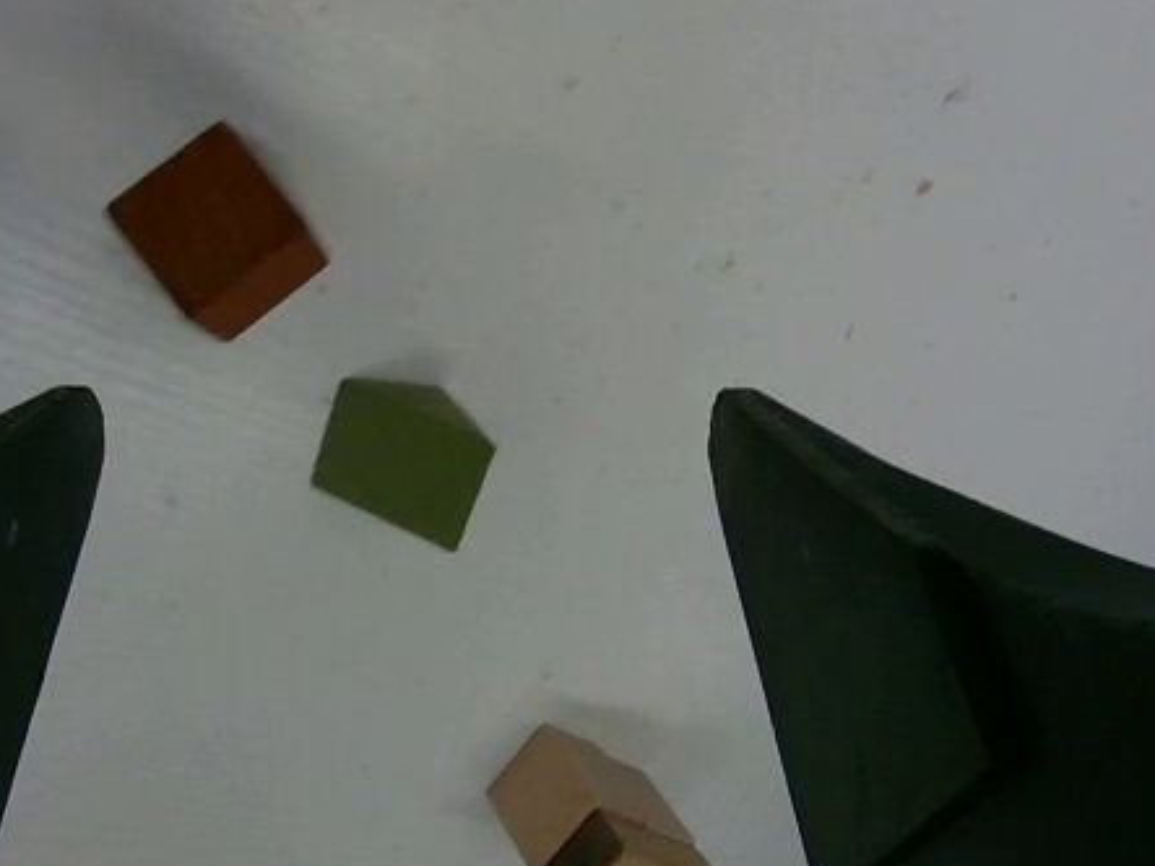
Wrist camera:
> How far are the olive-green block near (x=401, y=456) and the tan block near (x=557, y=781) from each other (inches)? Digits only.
5.4
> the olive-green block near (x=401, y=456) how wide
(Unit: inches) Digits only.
1.5
